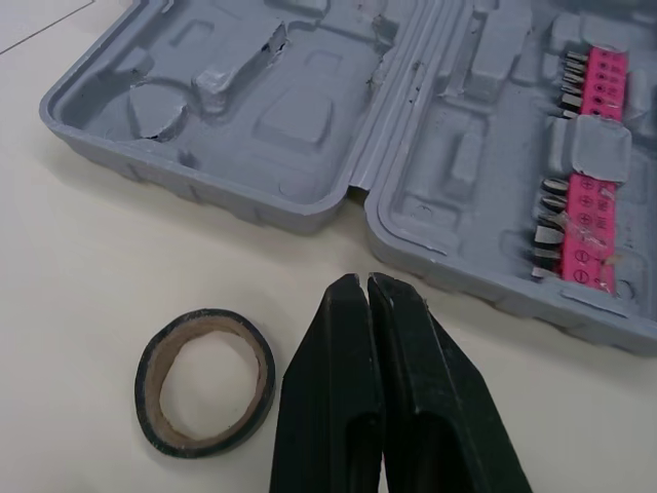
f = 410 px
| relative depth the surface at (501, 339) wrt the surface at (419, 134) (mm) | -24 |
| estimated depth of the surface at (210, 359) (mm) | 128 |
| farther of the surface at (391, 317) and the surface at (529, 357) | surface at (529, 357) |
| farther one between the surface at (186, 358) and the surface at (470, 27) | surface at (470, 27) |
